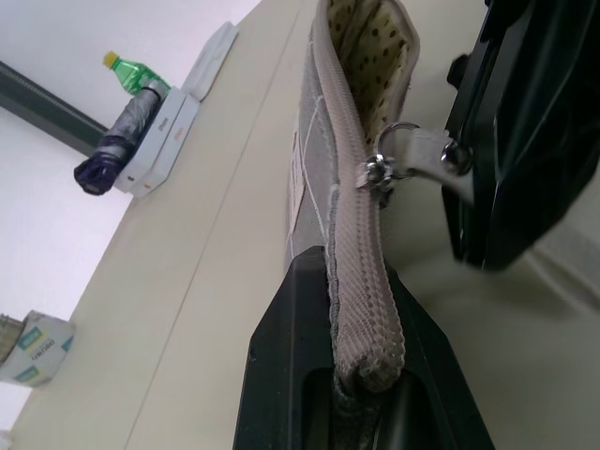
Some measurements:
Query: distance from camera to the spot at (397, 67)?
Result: That's 0.121 m.
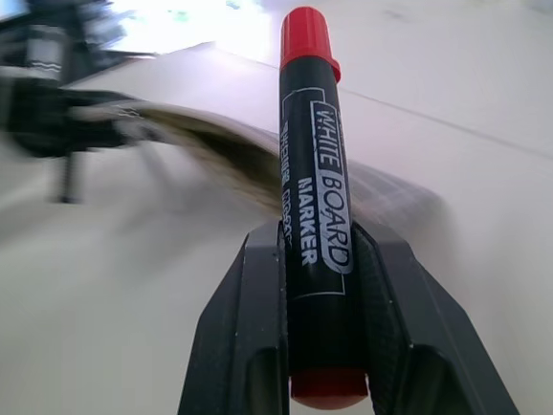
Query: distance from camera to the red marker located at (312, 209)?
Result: That's 0.087 m.
